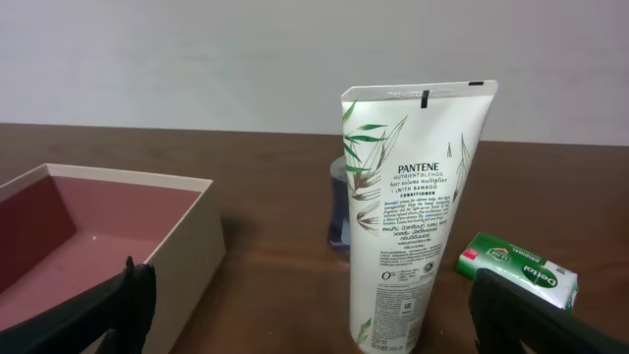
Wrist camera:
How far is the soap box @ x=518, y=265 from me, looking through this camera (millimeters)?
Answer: 287 millimeters.
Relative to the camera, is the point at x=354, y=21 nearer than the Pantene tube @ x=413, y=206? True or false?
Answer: False.
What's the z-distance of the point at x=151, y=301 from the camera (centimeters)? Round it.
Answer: 10 centimeters.
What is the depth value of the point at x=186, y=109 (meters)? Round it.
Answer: 0.62 meters.
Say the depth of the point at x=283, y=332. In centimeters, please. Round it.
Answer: 26 centimeters.
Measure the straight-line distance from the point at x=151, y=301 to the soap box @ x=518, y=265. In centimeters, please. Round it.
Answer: 31 centimeters.
